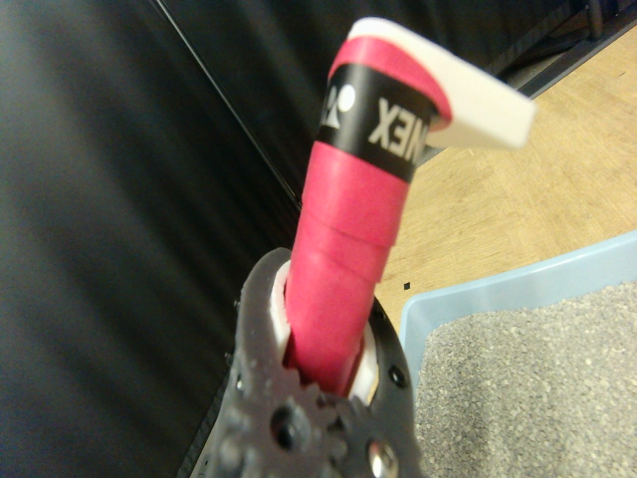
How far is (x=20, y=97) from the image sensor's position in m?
0.38

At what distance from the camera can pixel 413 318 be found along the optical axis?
0.27 m

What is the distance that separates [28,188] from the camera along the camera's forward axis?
15.21 inches

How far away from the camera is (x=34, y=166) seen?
38.9cm

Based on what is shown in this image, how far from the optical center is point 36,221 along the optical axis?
38.6cm

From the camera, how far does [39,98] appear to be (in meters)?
0.39

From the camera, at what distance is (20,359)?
1.204 ft
